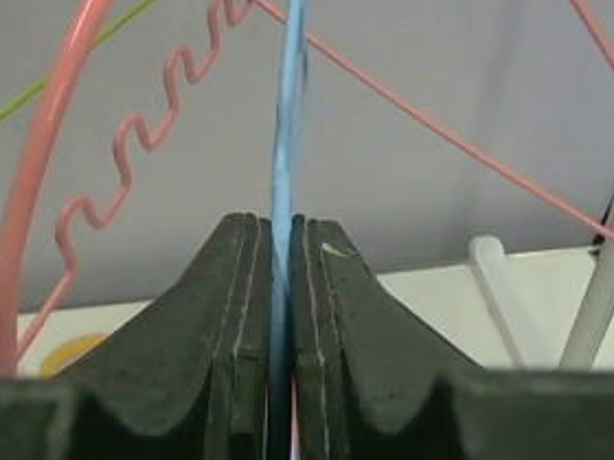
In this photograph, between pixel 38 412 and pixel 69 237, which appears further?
pixel 69 237

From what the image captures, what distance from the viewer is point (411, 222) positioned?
0.857 metres

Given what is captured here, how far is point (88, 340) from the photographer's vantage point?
2.474 ft

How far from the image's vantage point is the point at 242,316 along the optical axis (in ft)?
0.332

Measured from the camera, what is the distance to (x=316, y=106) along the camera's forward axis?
73.4 cm

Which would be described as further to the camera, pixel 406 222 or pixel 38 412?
pixel 406 222

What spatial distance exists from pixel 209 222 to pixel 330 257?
681mm

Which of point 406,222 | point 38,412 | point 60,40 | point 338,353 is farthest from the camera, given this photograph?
point 406,222

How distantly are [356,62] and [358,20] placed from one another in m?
0.039

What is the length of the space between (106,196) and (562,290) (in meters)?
0.442

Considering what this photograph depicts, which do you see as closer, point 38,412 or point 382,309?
point 38,412

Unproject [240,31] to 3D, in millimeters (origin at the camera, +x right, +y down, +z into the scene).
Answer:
(-53, -157, 670)

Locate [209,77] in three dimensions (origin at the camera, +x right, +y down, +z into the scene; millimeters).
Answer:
(-80, -124, 692)

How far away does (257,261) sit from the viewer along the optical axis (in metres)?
0.122

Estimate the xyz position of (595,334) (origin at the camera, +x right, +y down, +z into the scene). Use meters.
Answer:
(0.214, 0.076, 0.660)

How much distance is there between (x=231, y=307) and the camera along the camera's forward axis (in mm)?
103

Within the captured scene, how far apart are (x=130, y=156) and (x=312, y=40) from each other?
7.26 inches

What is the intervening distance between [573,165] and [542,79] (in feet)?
0.392

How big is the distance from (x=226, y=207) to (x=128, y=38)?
0.199 metres

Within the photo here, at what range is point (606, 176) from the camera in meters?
0.878

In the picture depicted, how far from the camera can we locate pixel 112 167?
2.394 ft

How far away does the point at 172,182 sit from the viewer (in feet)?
2.480

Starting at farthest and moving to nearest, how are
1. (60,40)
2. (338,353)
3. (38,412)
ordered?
(60,40), (338,353), (38,412)
